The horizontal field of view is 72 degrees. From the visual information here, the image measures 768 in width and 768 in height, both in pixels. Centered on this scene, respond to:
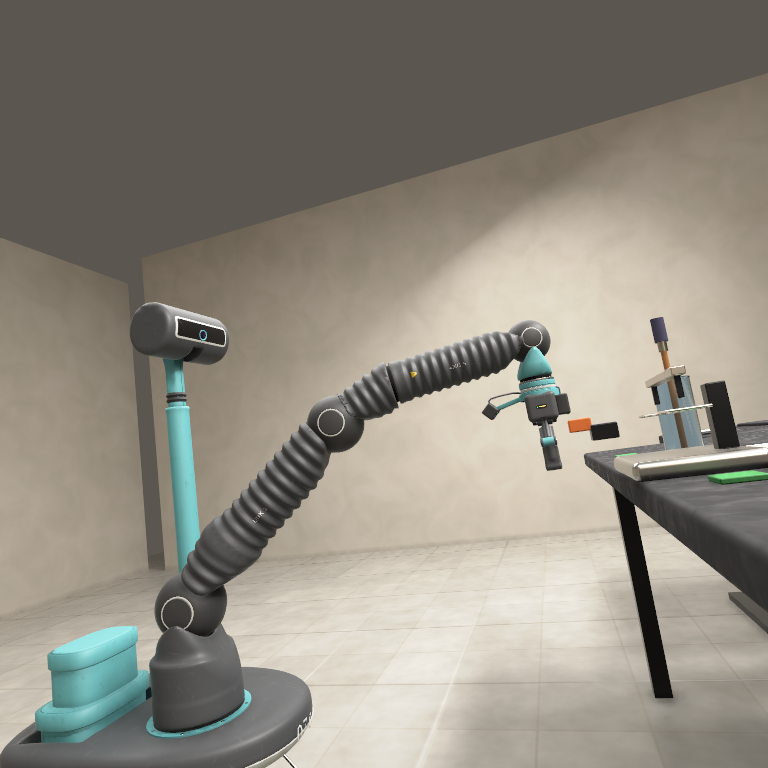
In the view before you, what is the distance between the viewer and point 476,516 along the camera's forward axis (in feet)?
14.831

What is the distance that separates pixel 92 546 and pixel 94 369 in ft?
5.725

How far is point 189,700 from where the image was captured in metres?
0.861

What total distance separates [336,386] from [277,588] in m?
1.928

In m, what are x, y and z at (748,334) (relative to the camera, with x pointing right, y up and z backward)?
(2.805, 0.381, -4.037)

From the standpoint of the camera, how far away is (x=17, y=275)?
4.727 m

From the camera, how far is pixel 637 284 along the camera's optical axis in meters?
4.308

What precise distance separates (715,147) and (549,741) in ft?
15.064

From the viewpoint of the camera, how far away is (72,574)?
15.517ft

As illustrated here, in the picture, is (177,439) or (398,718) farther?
(398,718)

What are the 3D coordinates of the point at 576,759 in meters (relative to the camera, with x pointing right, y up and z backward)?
(0.489, -0.953, -1.332)

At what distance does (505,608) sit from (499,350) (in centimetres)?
209.8

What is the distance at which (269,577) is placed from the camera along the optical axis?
4.261m

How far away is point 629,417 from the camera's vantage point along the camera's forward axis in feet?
13.887

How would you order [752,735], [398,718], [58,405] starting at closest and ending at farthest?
1. [752,735]
2. [398,718]
3. [58,405]

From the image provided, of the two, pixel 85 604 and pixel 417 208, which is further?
pixel 417 208

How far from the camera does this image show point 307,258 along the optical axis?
5.250 metres

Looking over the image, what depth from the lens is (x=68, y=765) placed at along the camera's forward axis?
0.830m

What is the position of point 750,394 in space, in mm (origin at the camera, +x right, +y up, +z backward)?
(2792, -80, -3996)

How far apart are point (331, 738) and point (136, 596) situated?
328.6cm

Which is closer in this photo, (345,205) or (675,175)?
(675,175)

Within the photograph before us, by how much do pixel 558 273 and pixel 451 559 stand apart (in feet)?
8.331

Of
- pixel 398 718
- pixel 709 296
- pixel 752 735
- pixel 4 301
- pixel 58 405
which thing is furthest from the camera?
pixel 58 405
